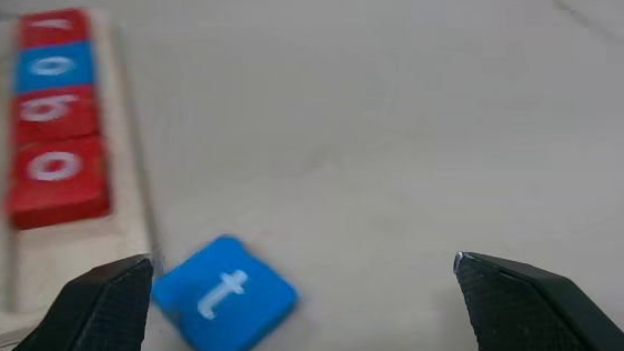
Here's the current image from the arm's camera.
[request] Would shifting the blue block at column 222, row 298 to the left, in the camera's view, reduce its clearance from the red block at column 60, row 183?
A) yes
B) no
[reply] A) yes
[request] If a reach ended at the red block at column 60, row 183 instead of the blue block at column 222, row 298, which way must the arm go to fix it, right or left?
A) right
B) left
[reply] A) right
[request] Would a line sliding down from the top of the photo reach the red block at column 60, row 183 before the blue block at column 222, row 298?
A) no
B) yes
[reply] B) yes
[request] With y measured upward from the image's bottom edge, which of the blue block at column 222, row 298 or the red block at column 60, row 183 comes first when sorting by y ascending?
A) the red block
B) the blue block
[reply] B) the blue block
